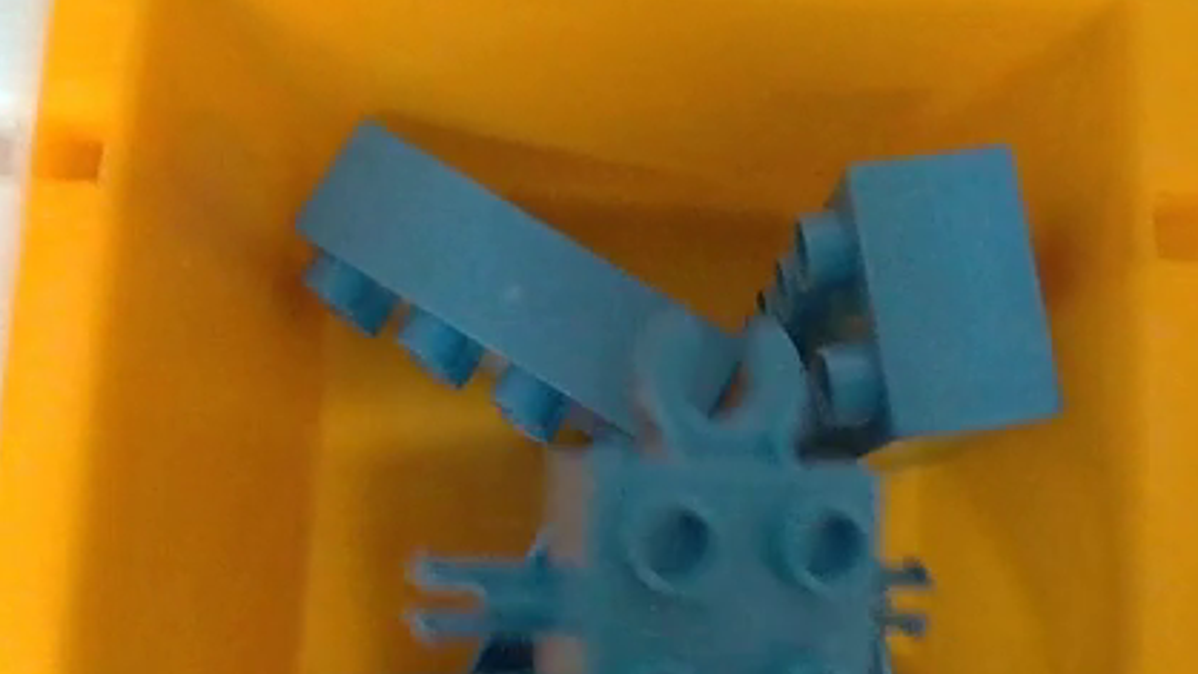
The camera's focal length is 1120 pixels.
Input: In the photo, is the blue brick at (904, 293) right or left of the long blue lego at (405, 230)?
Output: right
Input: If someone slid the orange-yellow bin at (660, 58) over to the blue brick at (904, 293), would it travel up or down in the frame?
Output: down
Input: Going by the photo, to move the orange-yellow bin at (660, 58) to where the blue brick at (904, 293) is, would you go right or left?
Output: right
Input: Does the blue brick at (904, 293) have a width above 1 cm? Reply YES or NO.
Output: YES
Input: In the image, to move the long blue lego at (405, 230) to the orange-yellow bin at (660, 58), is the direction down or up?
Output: up
